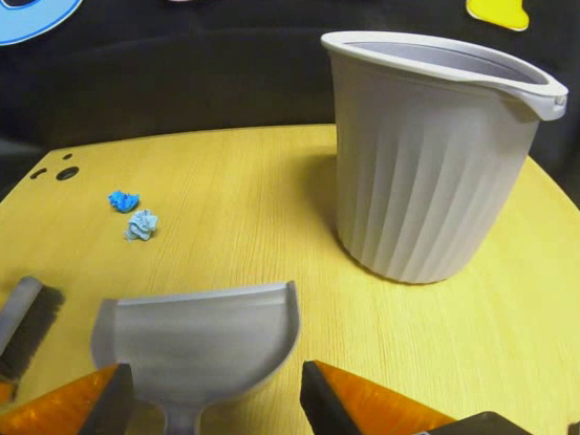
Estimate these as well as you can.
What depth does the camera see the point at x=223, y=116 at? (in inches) Maybe 23.3 in.
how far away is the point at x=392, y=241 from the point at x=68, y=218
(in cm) Close to 45.7 cm.
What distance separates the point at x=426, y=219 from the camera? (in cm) I'd say 28.9 cm.
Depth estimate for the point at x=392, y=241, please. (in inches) About 12.6 in from the camera.
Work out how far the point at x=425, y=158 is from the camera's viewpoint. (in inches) Estimated at 9.8 in.
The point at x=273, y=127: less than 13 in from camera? no
